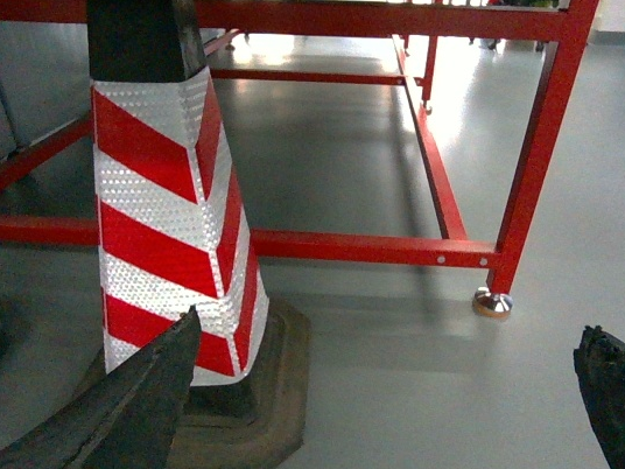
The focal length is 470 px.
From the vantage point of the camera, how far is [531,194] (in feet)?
2.628

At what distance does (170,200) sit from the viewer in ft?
1.794

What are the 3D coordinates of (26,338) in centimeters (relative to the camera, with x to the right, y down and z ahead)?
(-52.1, 19.1, 87.6)

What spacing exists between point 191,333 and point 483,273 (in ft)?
3.405

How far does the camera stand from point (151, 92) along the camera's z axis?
499 millimetres

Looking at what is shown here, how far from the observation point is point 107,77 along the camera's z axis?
19.50 inches

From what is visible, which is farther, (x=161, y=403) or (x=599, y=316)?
(x=599, y=316)

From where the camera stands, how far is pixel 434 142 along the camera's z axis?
134.1 cm

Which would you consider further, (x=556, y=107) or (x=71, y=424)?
(x=556, y=107)

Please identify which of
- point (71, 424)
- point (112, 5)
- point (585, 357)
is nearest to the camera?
point (71, 424)

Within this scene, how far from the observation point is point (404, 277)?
41.45 inches

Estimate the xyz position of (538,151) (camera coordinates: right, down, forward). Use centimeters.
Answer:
(37.2, -13.7, 75.3)

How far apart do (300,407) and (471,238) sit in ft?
2.227

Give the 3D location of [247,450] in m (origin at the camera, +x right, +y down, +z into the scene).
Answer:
(-0.090, 0.303, 0.662)

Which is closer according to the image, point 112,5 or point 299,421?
point 112,5

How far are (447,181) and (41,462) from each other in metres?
1.145

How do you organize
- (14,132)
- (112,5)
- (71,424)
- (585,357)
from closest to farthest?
(71,424) → (585,357) → (112,5) → (14,132)

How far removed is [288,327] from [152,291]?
0.324m

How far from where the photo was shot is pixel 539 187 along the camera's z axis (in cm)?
79.1

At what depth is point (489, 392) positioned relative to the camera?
78.3 cm

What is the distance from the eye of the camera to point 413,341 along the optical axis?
0.885m

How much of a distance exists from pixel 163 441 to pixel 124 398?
0.076 feet

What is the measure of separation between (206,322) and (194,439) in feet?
0.619
